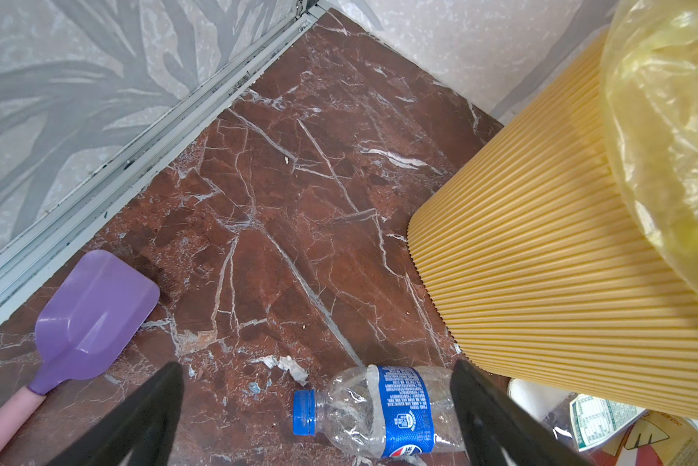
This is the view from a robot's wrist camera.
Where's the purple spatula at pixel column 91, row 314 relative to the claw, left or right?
left

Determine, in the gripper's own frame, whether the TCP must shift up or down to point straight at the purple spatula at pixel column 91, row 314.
down

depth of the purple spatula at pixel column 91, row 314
222 millimetres

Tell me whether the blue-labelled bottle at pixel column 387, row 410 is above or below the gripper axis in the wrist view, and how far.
137 millimetres down

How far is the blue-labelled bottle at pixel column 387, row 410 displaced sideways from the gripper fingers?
60 millimetres right

